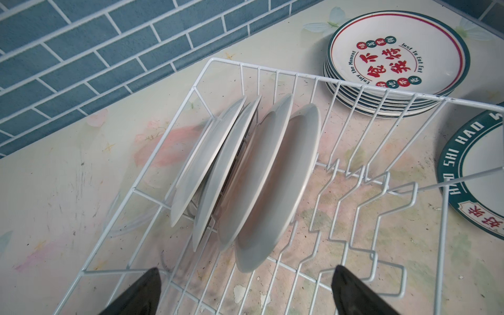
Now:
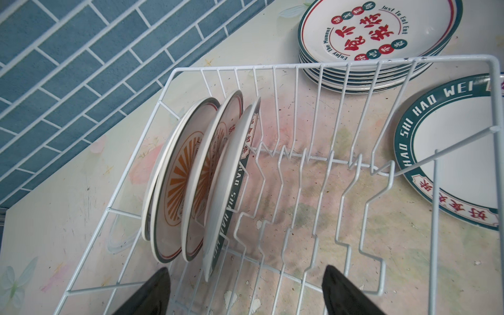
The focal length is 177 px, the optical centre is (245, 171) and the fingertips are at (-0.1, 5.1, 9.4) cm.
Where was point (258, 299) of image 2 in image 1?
[267, 295]
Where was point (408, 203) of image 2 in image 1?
[409, 220]
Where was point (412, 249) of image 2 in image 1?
[410, 261]
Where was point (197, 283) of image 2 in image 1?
[208, 275]
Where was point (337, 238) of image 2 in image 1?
[351, 245]
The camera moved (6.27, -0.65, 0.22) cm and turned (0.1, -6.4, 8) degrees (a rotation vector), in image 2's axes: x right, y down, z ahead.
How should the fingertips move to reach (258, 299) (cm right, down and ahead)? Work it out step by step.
In image 1: (267, 295)
Lens distortion: small
Corrected for the turn = (267, 295) rotated by (-0.1, 6.4, -8) degrees = (305, 293)
Disparity in x = 305 - 258 = 47 px
Pixels from centre = 305 - 245 = 60 px
Depth = (focal length * move right - pixels from centre * move ahead) / disparity = (177 * 6.27 - 60 * 0.22) / 47 = (1109.79 - 13.2) / 47 = 1096.59 / 47 = 23.3 cm
Right of the camera ≈ 1.8 cm
Down from the camera ≈ 15.6 cm
From the fingertips = (right, down, depth) - fingertips = (1.8, 15.6, 23.3) - (-0.1, 5.1, 9.4) = (1.9, 10.5, 13.9) cm
Between the fingers? no
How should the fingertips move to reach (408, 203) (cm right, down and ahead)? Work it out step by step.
In image 1: (409, 220)
Lens distortion: small
Corrected for the turn = (409, 220) rotated by (-0.1, 6.4, -8) degrees = (456, 199)
Disparity in x = 456 - 408 = 48 px
Pixels from centre = 456 - 245 = 211 px
Depth = (focal length * move right - pixels from centre * move ahead) / disparity = (177 * 6.27 - 211 * 0.22) / 48 = (1109.79 - 46.42) / 48 = 1063.37 / 48 = 22.2 cm
Right of the camera ≈ 20.6 cm
Down from the camera ≈ 3.6 cm
From the fingertips = (right, down, depth) - fingertips = (20.6, 3.6, 22.2) - (-0.1, 5.1, 9.4) = (20.7, -1.5, 12.8) cm
Between the fingers? no
